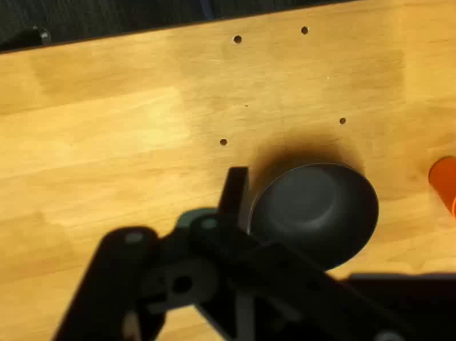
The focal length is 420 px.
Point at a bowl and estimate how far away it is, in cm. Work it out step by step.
Position in the image: (318, 204)
Endpoints: (268, 186), (371, 235)
Size in the image = sqrt((371 - 268)**2 + (235 - 186)**2) = 114 px
Physical size ~ 16.0 cm
Depth = focal length * physical size / size in the image = 420 * 16.0 / 114 = 58.9 cm
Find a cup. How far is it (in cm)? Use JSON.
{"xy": [451, 181], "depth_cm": 58.0}
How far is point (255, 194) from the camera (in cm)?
57.7
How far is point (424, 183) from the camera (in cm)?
62.2
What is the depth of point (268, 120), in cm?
54.2
